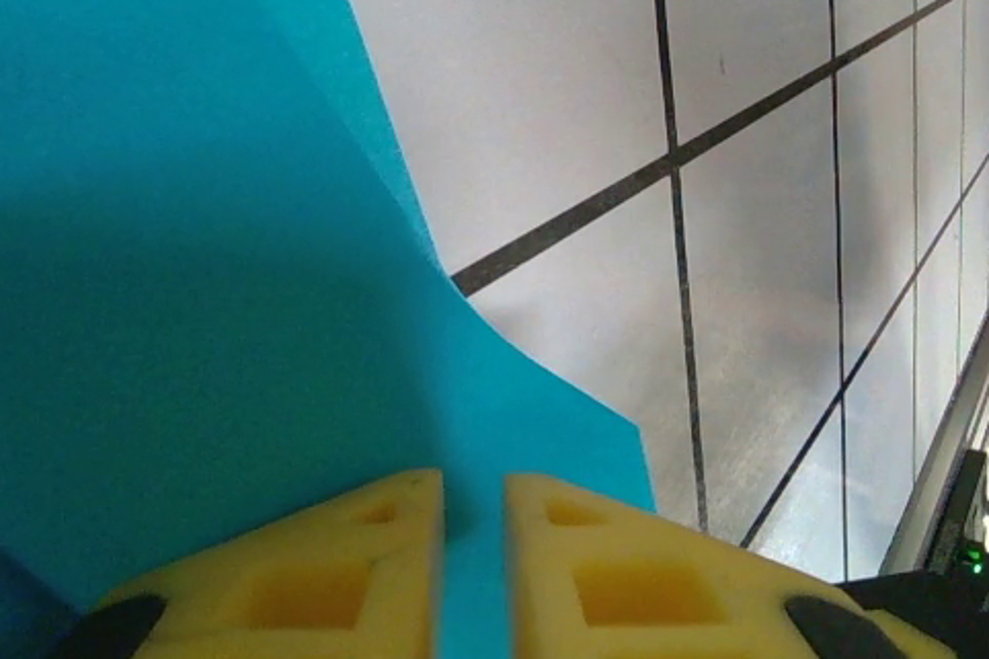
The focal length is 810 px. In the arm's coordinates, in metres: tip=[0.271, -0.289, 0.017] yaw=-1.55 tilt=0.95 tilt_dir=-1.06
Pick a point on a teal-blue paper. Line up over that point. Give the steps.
Teal-blue paper: pixel (120, 292)
Where the gripper would land: (468, 511)
Offset right in the image ≈ -0.038 m
Offset up in the image ≈ 0.031 m
Image right, in the arm's axes = (cos(yaw), sin(yaw)) = (cos(-1.55), sin(-1.55)) = (0.021, -1.000)
Image up, in the arm's axes = (-sin(yaw), cos(yaw)) = (1.000, 0.021)
Move = offset right × image right + offset up × image up = -0.038 × (0.021, -1.000) + 0.031 × (1.000, 0.021) = (0.030, 0.039) m
New position = tip + move = (0.271, -0.289) + (0.030, 0.039) = (0.301, -0.250) m
Distance to move = √(0.030² + 0.039²) = 0.049 m
Already lined up (within 0.02 m)? 0.049 ≥ 0.02, so no
